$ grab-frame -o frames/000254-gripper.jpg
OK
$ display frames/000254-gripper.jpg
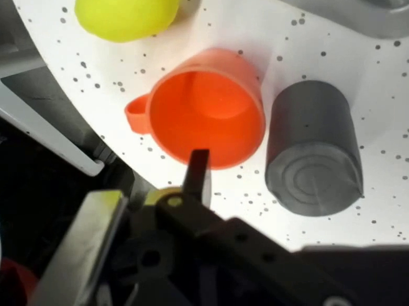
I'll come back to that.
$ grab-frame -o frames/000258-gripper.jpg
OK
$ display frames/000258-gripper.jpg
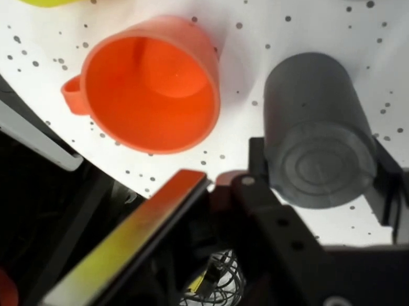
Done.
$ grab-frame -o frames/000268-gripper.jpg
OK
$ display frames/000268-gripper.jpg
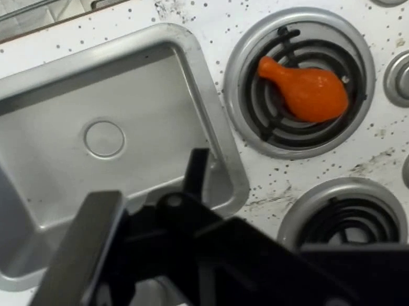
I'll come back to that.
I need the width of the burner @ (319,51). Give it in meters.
About 0.129 meters.
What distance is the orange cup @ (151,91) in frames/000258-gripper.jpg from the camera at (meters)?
About 0.195 meters.
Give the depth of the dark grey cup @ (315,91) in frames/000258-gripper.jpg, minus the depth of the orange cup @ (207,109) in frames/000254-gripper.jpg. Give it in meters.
-0.067 meters.
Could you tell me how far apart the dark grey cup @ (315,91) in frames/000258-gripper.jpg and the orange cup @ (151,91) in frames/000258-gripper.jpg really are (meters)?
About 0.086 meters.
